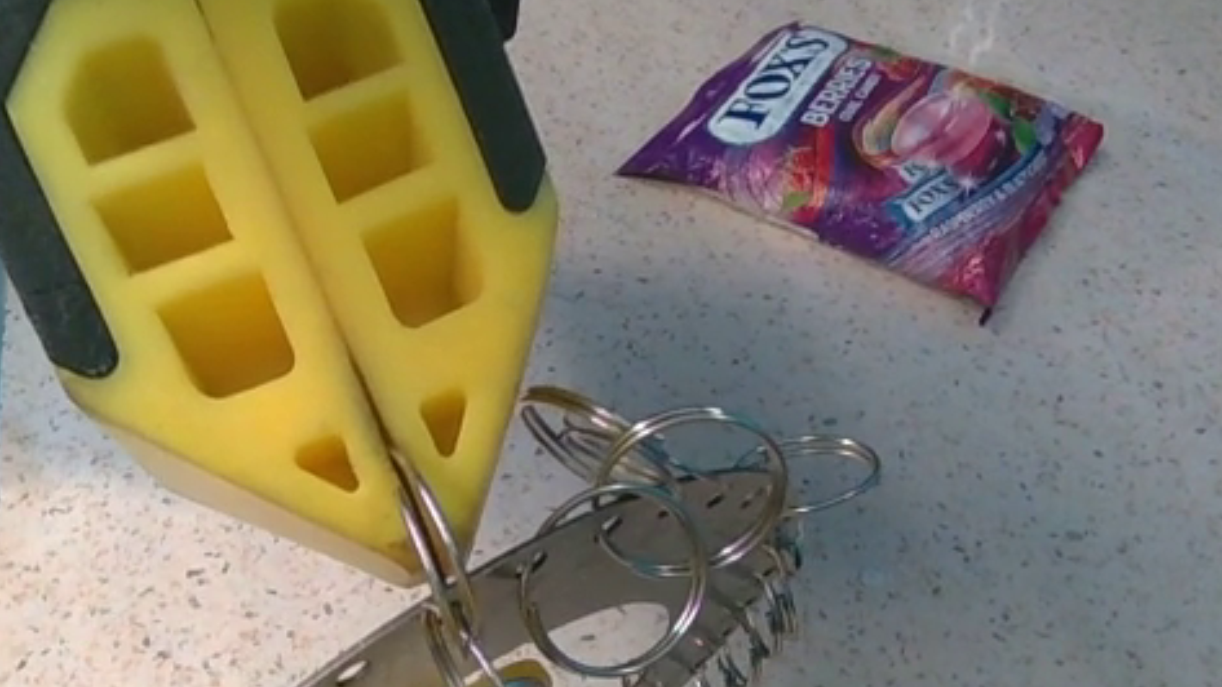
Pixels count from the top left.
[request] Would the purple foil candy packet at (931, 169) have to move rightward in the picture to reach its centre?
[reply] No
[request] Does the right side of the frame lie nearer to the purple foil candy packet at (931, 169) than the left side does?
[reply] Yes
